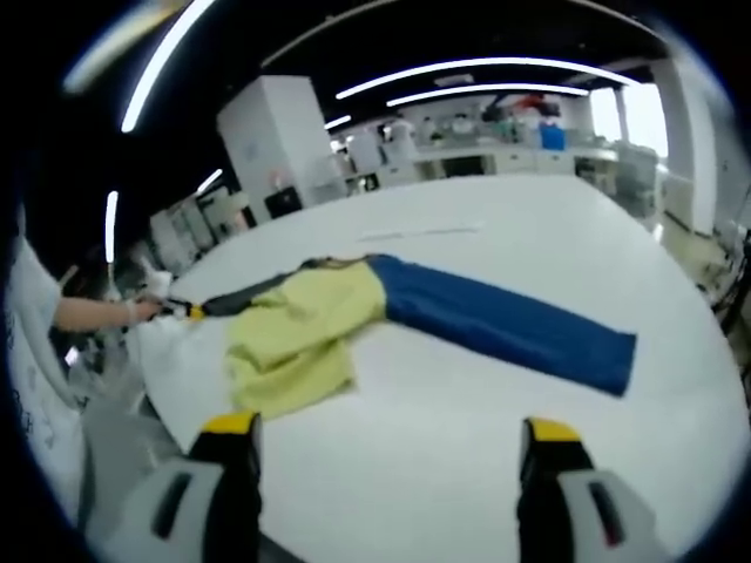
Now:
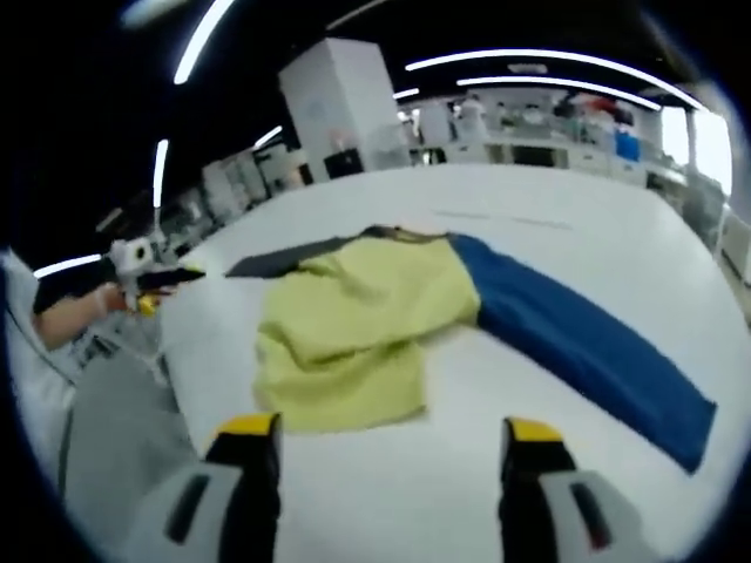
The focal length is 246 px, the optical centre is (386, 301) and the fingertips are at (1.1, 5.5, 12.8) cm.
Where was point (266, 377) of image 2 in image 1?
[237, 385]
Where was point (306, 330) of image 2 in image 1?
[262, 346]
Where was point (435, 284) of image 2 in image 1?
[352, 297]
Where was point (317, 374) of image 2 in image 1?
[271, 374]
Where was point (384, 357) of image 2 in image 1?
[319, 354]
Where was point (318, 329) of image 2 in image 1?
[270, 344]
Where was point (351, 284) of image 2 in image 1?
[291, 308]
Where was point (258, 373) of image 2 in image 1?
[231, 385]
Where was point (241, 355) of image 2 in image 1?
[215, 375]
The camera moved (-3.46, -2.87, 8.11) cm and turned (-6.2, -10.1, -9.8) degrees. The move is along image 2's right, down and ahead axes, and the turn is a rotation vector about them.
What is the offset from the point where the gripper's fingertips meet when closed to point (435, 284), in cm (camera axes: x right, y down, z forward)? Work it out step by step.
In image 1: (352, 297)
Lens distortion: small
Corrected for the turn = (352, 297) rotated by (6.2, 10.1, 9.8) degrees = (399, 268)
Disparity in x = 399 - 435 = -36 px
Pixels from centre = 399 - 386 = 13 px
Depth = (focal length * move right - pixels from centre * move ahead) / disparity = (246 * (-3.46) - 13 * 8.11) / (-36) = (-851.16 - 105.43) / (-36) = -956.59 / (-36) = 26.6 cm
Right of the camera ≈ 5.5 cm
Down from the camera ≈ -1.9 cm
From the fingertips = (right, down, depth) - fingertips = (5.5, -1.9, 26.6) - (1.1, 5.5, 12.8) = (4.4, -7.4, 13.8) cm
Between the fingers? no
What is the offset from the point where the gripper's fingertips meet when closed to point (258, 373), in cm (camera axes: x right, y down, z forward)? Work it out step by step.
In image 1: (231, 385)
Lens distortion: too large to triangulate
Estimated depth ≈ 25.5 cm
Right of the camera ≈ -15.1 cm
Down from the camera ≈ 8.5 cm
From the fingertips = (right, down, depth) - fingertips = (-15.1, 8.5, 25.5) - (1.1, 5.5, 12.8) = (-16.2, 3.0, 12.7) cm
Between the fingers? no
